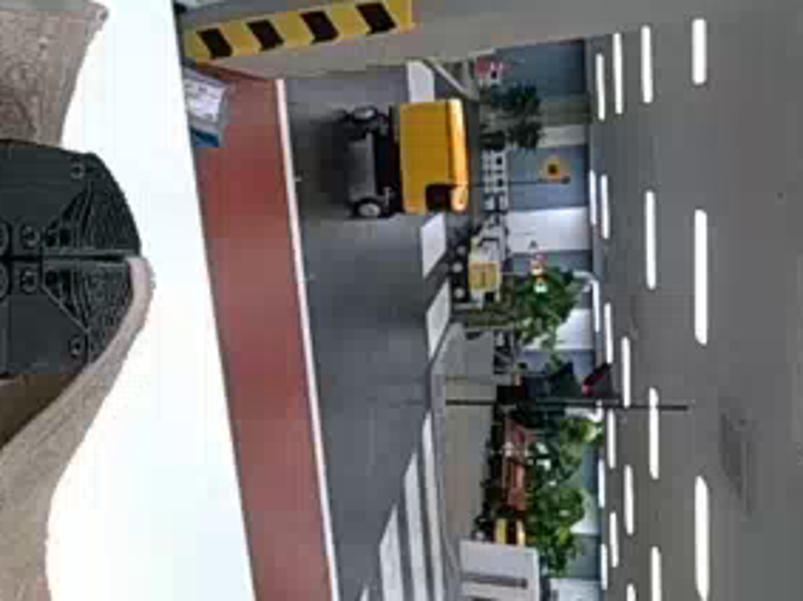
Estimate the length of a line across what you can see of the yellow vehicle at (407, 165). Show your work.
Real span ≈ 69.8 cm
Opposite edges: (403, 105), (411, 213)
Span in pixels = √((411 − 403)² + (213 − 105)²) = 108 px
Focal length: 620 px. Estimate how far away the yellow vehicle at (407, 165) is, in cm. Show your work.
Distance from the camera = focal length × real span ÷ span in pixels = 620 × 69.8 ÷ 108 = 400.7 cm
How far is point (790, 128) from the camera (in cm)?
373.6
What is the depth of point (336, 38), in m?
1.992
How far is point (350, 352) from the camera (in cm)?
400.4
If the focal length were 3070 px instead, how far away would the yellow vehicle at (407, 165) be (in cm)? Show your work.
Distance from the camera = focal length × real span ÷ span in pixels = 3070 × 69.8 ÷ 108 = 1984.1 cm
